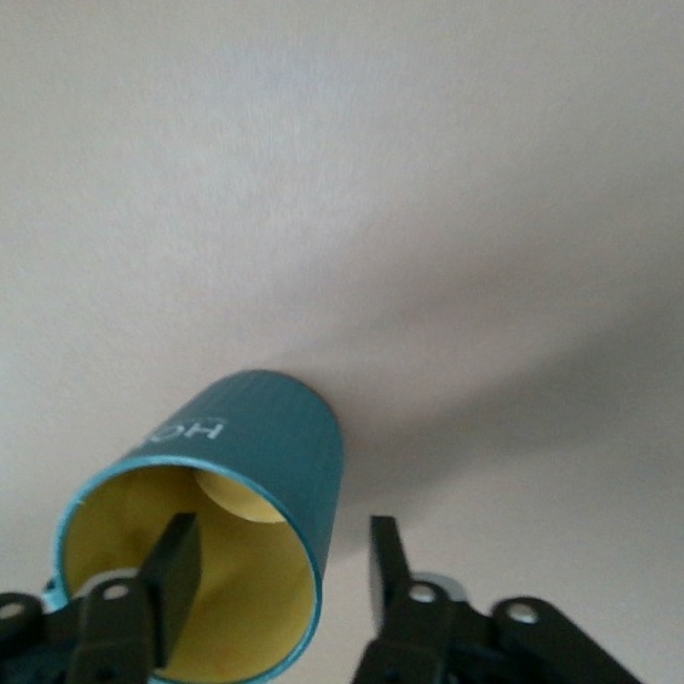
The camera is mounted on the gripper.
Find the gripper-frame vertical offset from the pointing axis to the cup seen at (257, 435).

Up 0.028 meters

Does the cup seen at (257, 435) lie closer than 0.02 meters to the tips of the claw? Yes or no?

No

